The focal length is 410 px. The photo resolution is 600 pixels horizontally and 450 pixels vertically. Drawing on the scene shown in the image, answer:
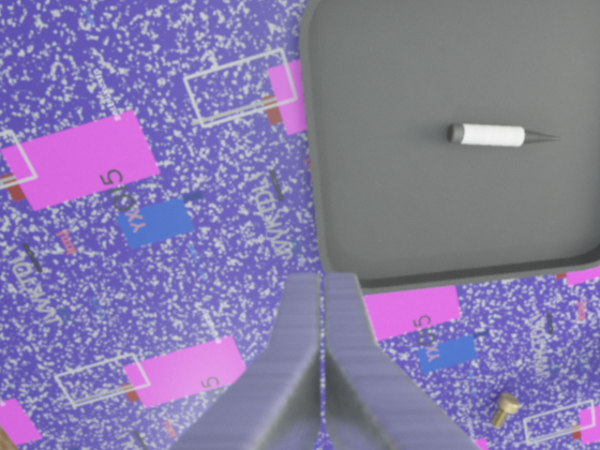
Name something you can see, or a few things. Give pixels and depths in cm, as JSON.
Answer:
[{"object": "marker", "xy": [494, 135], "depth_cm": 30.7}, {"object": "bolt", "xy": [505, 407], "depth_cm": 40.4}, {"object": "tray", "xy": [482, 68], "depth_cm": 30.3}]

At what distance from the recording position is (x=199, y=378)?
40.3 cm

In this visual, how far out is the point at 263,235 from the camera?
1.157ft

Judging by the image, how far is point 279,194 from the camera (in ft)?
1.116

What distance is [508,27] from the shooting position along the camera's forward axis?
293mm

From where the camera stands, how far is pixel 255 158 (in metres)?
0.329

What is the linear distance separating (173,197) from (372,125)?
16.9 cm

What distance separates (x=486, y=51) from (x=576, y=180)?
5.40 inches

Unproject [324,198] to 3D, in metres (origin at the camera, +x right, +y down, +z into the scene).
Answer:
(0.020, -0.022, 0.339)

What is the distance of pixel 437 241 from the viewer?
0.353 meters

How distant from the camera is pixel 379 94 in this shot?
1.017ft

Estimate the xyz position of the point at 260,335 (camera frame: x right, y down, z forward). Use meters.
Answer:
(-0.035, 0.102, 0.388)

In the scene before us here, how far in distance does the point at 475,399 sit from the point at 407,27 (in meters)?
0.362

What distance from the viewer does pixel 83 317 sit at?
1.239 ft
